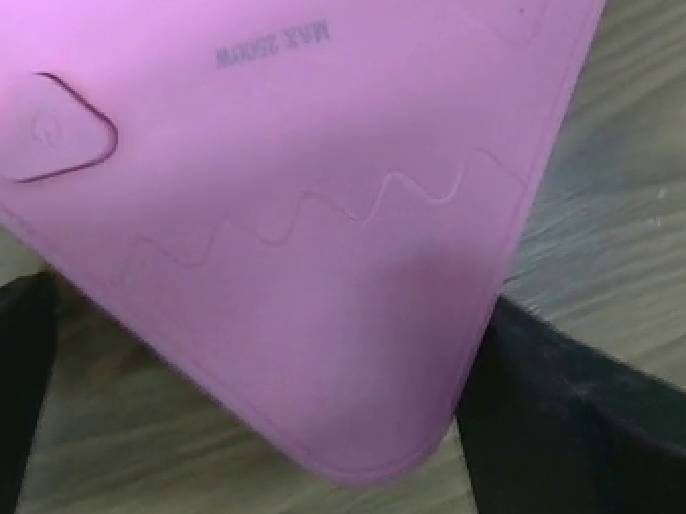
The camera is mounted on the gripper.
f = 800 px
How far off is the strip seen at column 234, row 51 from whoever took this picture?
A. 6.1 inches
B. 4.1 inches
B.

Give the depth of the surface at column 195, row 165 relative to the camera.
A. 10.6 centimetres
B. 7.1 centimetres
A.

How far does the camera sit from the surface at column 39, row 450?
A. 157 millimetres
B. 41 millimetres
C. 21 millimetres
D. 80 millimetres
A.

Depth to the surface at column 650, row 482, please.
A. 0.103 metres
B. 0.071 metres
B.

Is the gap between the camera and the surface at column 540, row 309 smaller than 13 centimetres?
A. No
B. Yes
A.

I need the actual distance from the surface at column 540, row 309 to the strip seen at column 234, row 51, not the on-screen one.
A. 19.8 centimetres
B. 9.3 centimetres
B.

